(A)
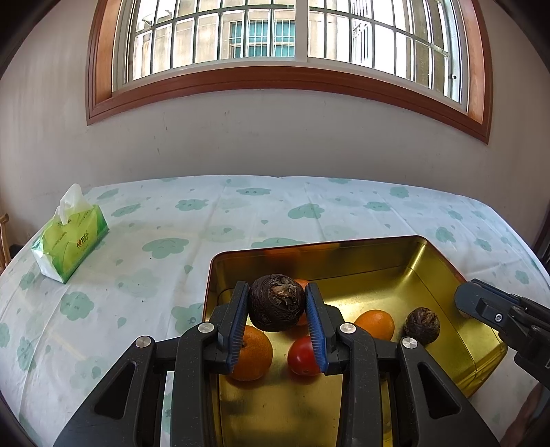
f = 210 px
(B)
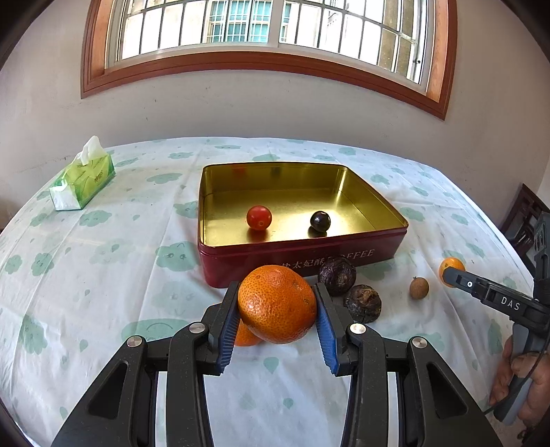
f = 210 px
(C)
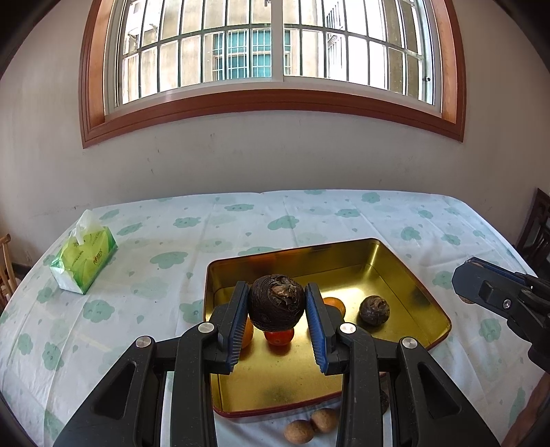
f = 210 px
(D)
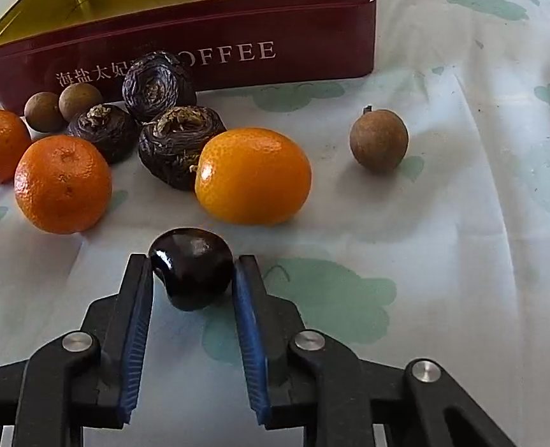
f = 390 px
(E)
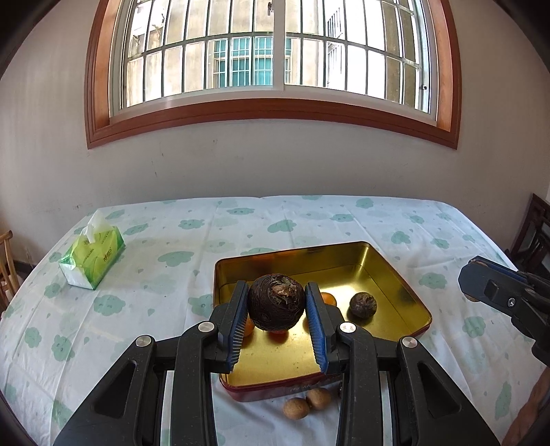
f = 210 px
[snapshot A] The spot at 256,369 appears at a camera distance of 121 millimetres.
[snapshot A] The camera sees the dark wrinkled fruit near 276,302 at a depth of 106 millimetres.
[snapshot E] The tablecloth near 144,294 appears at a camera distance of 272 millimetres.
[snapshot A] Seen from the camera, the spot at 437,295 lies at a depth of 184 millimetres.
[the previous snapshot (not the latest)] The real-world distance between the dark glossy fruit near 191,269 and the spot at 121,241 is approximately 49 millimetres.
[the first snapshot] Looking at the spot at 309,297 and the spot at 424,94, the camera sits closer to the spot at 309,297.
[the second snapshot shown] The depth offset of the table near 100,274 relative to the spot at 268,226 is -96 millimetres.
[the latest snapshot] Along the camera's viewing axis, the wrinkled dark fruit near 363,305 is 242 millimetres out.
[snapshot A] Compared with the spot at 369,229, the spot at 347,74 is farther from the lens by 115 millimetres.
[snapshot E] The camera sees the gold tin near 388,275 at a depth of 268 millimetres.
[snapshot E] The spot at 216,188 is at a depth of 692 millimetres.
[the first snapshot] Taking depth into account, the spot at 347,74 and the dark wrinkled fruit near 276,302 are 594 millimetres apart.
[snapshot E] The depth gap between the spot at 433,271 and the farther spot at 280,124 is 282 millimetres.
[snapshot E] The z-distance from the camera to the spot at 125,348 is 187 millimetres.
